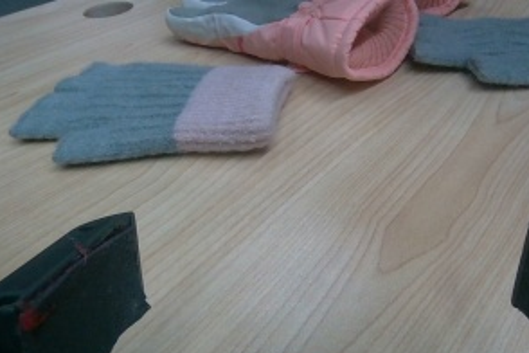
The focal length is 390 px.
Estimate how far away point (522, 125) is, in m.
0.21
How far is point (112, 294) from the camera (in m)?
0.08
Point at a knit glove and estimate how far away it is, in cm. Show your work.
Position in the image: (135, 110)
Edges: (19, 119), (284, 97)
Size in pixels = √((284 − 19)² + (119 − 97)²) = 266 px
True size ≈ 15.8 cm
Distance = focal length × true size / size in pixels = 390 × 15.8 / 266 = 23.2 cm
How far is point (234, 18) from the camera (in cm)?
27.4
